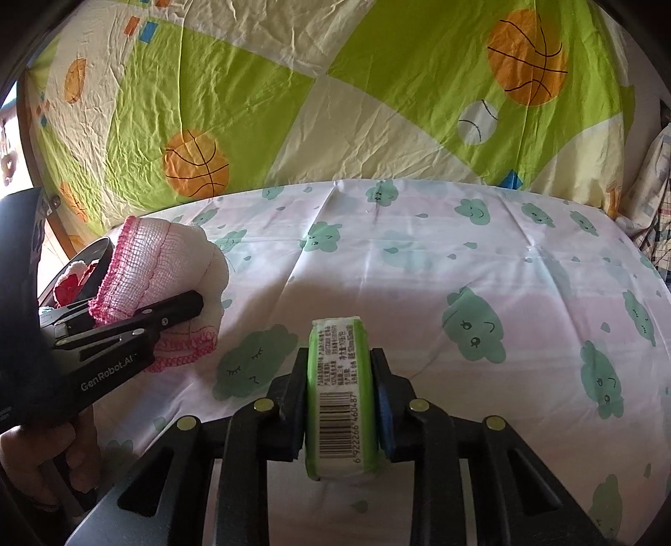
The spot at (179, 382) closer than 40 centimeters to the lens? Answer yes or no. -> yes
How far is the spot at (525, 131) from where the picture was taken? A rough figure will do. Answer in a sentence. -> That's 24 centimeters.
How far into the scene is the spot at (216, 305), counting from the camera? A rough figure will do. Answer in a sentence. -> I'd say 17 centimeters.
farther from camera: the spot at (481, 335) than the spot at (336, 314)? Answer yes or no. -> no
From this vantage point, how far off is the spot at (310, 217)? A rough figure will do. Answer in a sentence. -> The depth is 30 centimeters.
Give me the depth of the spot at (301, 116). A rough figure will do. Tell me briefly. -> 30 centimeters.
